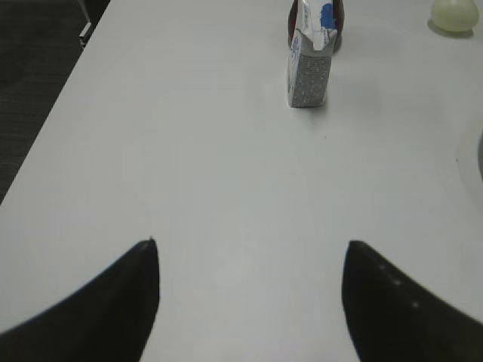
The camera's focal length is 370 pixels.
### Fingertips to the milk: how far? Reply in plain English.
It's 11.5 in.

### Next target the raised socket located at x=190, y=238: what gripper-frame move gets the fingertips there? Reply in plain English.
There isn't a raised socket in this view.

